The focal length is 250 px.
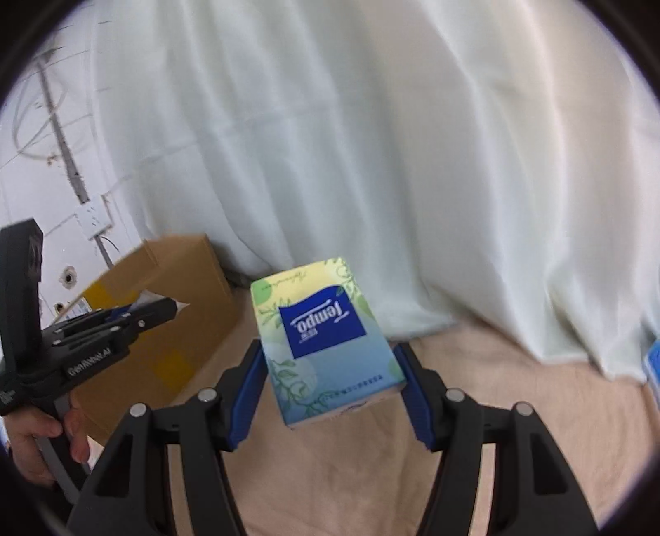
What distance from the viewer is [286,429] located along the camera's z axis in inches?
9.47

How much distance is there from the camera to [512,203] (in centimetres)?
14.5

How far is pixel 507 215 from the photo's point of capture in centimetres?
15.1

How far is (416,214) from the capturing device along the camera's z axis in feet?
0.74

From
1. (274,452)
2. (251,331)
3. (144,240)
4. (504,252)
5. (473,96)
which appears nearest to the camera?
(473,96)

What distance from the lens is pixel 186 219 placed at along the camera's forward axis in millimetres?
360

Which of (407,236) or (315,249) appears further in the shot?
(315,249)

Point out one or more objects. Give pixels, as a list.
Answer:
- beige blanket (560, 402)

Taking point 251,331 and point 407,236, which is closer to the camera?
point 407,236

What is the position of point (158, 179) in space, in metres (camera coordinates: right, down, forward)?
(-0.267, -0.156, 0.305)

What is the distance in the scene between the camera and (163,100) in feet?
0.75

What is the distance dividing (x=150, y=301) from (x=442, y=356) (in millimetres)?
309

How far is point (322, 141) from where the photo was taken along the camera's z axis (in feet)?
0.83

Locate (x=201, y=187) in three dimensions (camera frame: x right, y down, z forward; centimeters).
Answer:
(-19.2, -13.8, 32.6)

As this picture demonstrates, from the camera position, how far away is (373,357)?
0.317 ft

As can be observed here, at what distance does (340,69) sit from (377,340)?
0.864ft

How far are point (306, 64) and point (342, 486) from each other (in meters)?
0.42

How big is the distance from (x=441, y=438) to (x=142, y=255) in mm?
583
